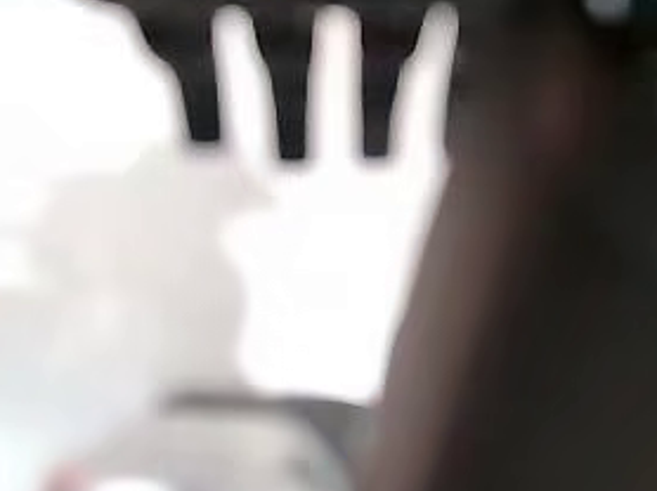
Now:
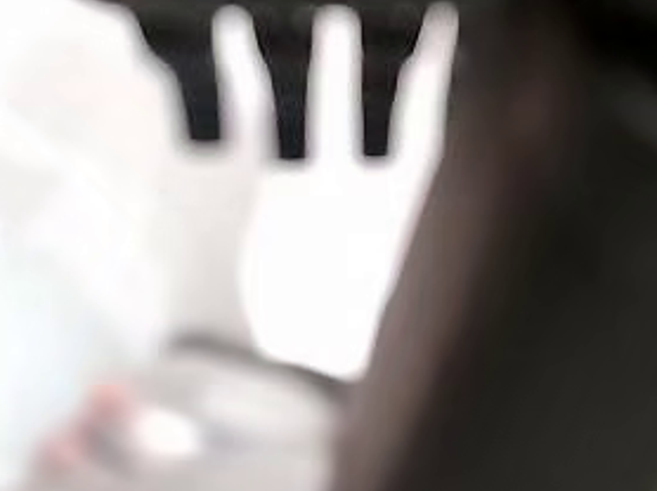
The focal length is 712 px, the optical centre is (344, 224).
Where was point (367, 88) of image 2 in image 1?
on the gripper
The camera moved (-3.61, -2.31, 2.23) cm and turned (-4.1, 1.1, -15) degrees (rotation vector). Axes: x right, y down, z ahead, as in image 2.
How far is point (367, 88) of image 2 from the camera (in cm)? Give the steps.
Same point in image 1: it moves with the camera, so can't triangulate
Depth ≈ 17.2 cm
